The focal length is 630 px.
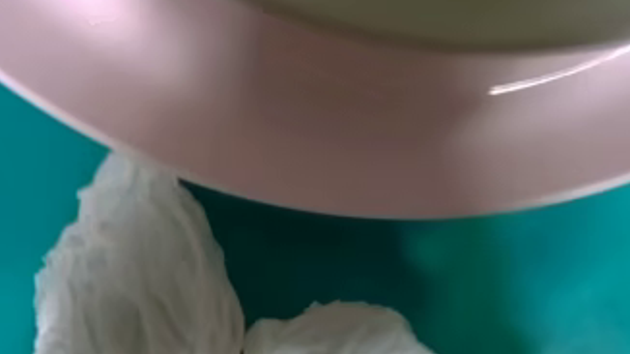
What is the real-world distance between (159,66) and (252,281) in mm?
44

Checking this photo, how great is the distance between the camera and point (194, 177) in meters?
0.092

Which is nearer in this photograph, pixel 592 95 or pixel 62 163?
pixel 592 95

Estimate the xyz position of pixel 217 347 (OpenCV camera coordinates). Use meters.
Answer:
(-0.016, 0.028, 0.104)

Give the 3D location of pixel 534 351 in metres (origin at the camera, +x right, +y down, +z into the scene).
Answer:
(0.043, 0.034, 0.117)

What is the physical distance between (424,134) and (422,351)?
35 mm

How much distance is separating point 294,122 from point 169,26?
0.023 meters

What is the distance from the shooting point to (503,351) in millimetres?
118

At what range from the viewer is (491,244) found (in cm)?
11.3

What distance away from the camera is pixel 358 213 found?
0.298 ft

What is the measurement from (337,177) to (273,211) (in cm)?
2.7

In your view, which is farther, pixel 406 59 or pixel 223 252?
pixel 223 252

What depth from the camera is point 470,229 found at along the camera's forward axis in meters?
0.113

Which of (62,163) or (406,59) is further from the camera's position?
(62,163)

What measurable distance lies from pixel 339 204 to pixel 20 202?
0.066 meters

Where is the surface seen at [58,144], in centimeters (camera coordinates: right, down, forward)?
(-4.5, -0.5, 11.9)

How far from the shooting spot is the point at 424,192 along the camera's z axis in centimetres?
9.1

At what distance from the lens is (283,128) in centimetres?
9.6

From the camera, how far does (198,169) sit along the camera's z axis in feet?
0.304

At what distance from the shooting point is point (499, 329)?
0.117 meters
